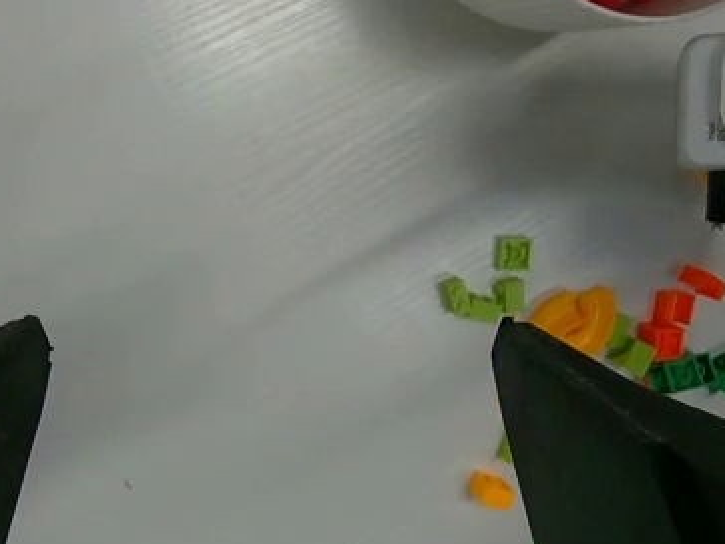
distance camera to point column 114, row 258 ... 31.9 cm
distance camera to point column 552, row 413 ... 11.9 cm
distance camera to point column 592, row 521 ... 10.5 cm
